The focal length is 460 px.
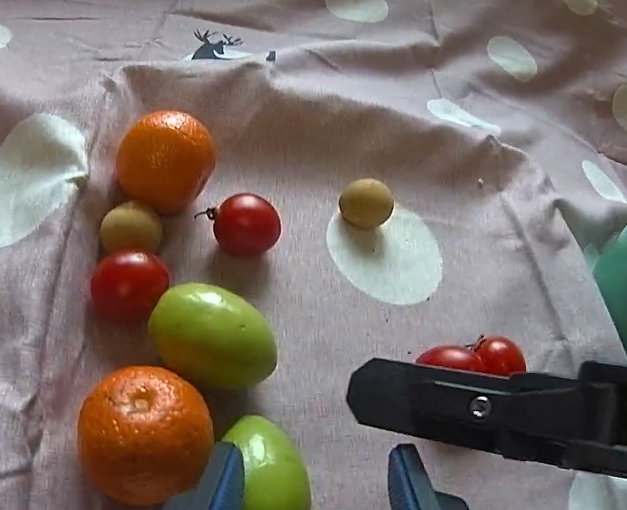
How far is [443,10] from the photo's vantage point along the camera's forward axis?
1.447 ft

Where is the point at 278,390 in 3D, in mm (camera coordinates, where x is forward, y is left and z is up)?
(172, 14, -52)

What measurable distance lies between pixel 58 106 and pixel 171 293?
0.113 meters

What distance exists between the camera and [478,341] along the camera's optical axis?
0.661 ft

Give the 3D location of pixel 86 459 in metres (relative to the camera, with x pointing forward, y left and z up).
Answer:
(0.111, 0.066, -0.056)

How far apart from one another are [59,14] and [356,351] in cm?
34.1

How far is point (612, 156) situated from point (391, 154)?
397 mm

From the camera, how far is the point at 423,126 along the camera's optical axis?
0.282 m

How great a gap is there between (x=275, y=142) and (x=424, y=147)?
0.313 ft

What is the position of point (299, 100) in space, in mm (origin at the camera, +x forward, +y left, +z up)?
(254, 8, 89)

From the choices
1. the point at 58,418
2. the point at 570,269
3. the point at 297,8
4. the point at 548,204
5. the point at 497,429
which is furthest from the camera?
the point at 297,8

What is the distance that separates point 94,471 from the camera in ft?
0.360

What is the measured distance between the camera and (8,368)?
11.4cm

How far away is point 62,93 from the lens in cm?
19.1

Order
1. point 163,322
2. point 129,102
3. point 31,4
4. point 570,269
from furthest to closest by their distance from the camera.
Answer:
point 31,4, point 570,269, point 129,102, point 163,322

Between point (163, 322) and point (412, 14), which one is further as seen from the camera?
point (412, 14)

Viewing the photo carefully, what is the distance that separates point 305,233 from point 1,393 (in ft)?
0.519

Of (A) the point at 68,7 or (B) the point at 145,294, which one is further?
(A) the point at 68,7

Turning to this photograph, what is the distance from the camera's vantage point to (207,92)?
23.7 centimetres

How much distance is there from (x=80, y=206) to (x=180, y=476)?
4.38 inches

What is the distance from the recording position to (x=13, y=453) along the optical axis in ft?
0.321

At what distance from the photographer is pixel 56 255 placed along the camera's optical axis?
0.143 metres

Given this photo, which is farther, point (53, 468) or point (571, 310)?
point (571, 310)
